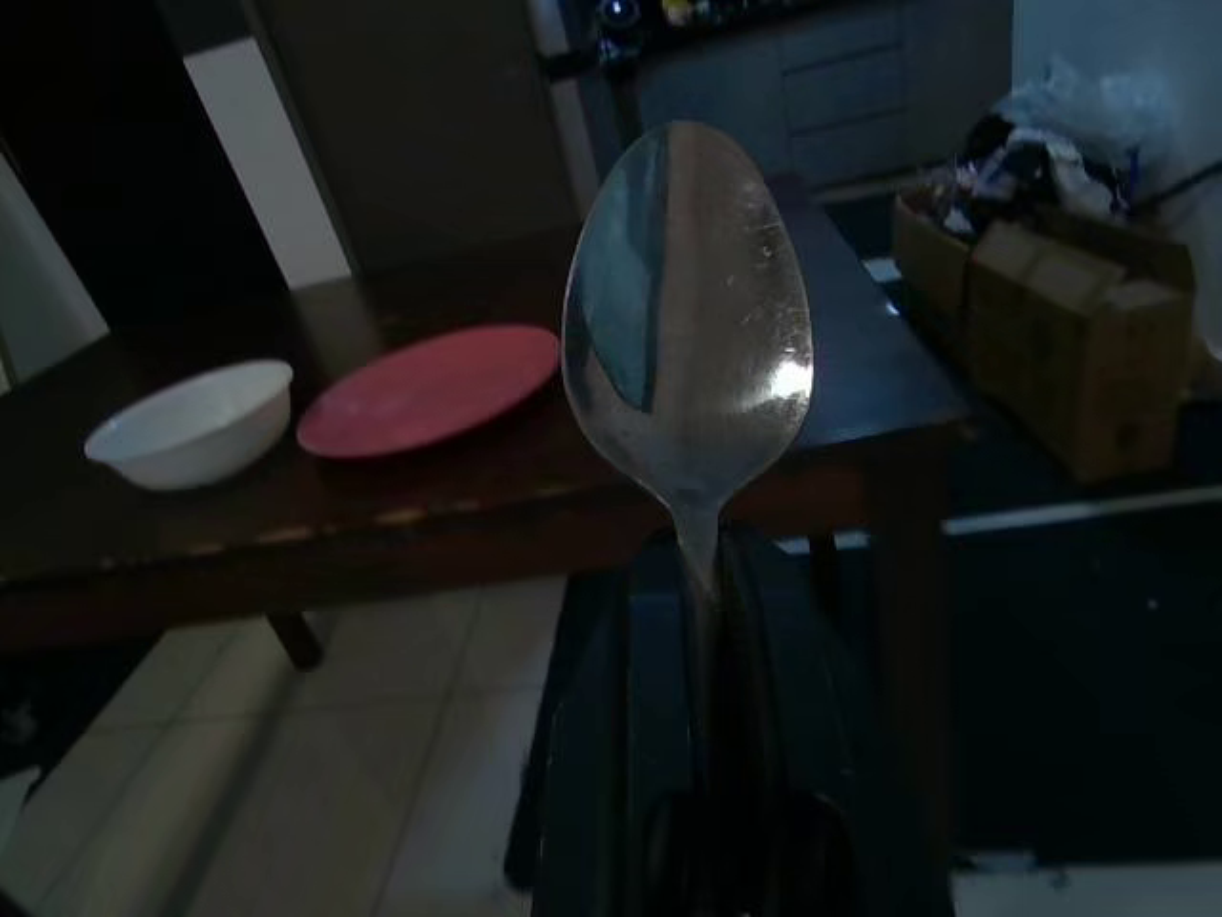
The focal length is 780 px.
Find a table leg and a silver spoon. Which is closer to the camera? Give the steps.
Table leg: at (905, 486), depth ~ 42.0 cm
Silver spoon: at (722, 358), depth ~ 11.1 cm
Compare the depths: 11.1 < 42.0
Closer: silver spoon
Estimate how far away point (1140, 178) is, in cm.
141.7
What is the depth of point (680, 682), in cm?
7.3
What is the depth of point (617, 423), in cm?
11.7
